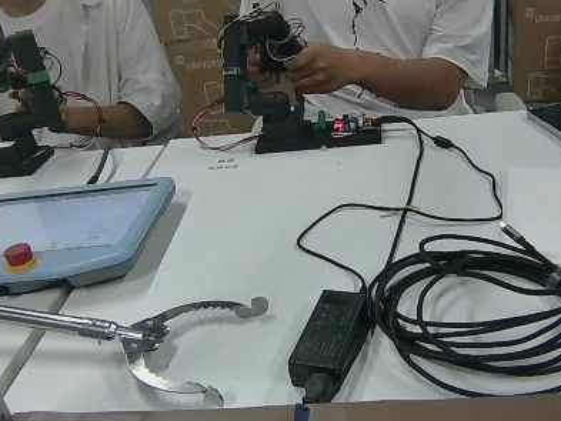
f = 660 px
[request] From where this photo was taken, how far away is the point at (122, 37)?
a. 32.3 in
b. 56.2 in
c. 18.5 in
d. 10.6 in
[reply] b
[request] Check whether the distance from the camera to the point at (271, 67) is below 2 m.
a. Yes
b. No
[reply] a
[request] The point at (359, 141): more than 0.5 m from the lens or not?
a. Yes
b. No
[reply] a
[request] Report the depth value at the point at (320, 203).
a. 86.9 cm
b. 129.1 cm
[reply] a
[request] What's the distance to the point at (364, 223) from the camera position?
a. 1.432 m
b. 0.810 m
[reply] b
